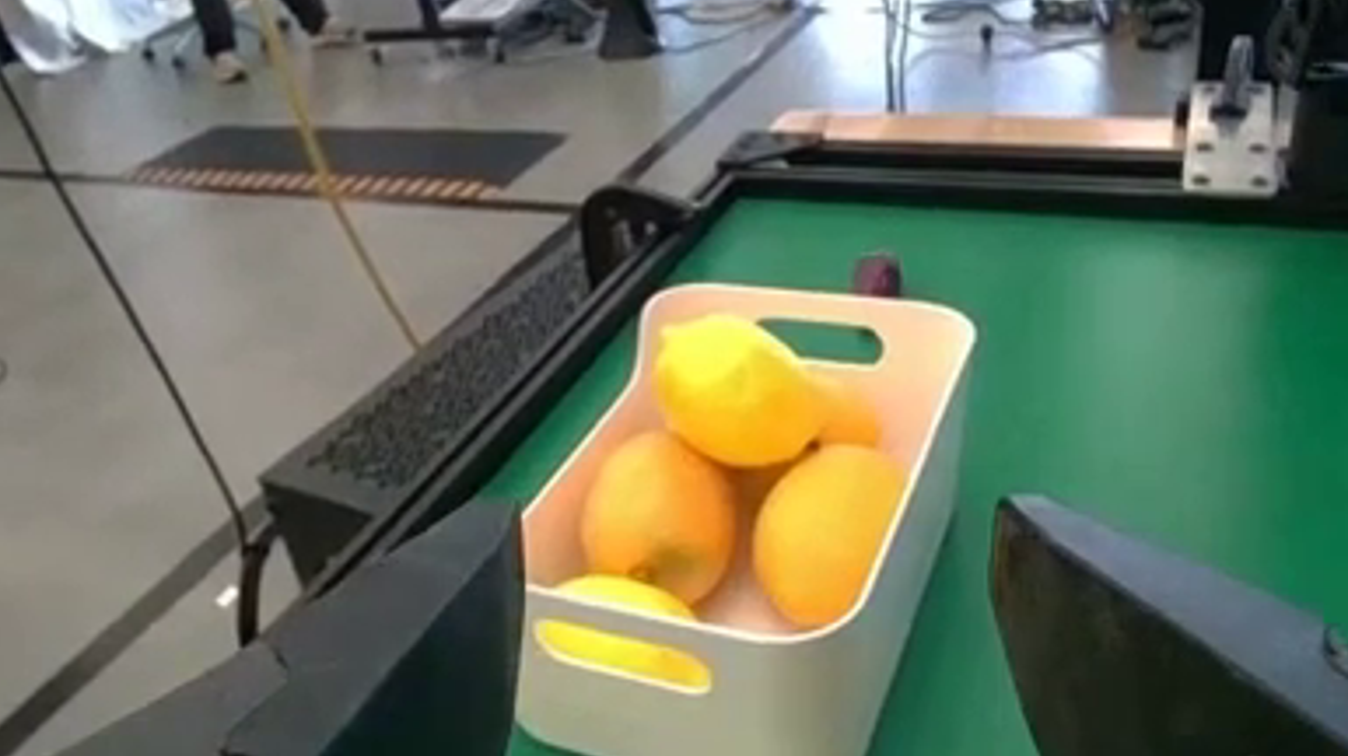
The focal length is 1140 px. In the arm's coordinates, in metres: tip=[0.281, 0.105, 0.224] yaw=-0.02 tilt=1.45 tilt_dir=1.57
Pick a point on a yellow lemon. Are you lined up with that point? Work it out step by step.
Yellow lemon: at (593, 649)
Spot straight below the gripper: below the picture
Error right in the picture ≈ -0.055 m
Error up in the picture ≈ 0.181 m
Picture right, in the arm's axes = (cos(yaw), sin(yaw)) = (cos(-0.02), sin(-0.02)) = (1.000, -0.020)
Picture up, in the arm's axes = (-sin(yaw), cos(yaw)) = (0.020, 1.000)
Move = error right * picture right + error up * picture up = -0.055 * (1.000, -0.020) + 0.181 * (0.020, 1.000) = (-0.051, 0.182) m
Goal = tip + move = (0.281, 0.105) + (-0.051, 0.182) = (0.230, 0.287) m
Distance to move = sqrt((-0.051)^2 + 0.182^2) = 0.189 m
Lined up (within 0.02 m)? 0.189 >= 0.02, so no
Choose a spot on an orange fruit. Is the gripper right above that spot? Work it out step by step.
Orange fruit: at (663, 502)
Spot straight below the gripper: below the picture
Error right in the picture ≈ -0.033 m
Error up in the picture ≈ 0.251 m
Picture right, in the arm's axes = (cos(yaw), sin(yaw)) = (cos(-0.02), sin(-0.02)) = (1.000, -0.020)
Picture up, in the arm's axes = (-sin(yaw), cos(yaw)) = (0.020, 1.000)
Move = error right * picture right + error up * picture up = -0.033 * (1.000, -0.020) + 0.251 * (0.020, 1.000) = (-0.028, 0.252) m
Goal = tip + move = (0.281, 0.105) + (-0.028, 0.252) = (0.253, 0.357) m
Distance to move = sqrt((-0.028)^2 + 0.252^2) = 0.254 m
Lined up (within 0.02 m)? 0.254 >= 0.02, so no
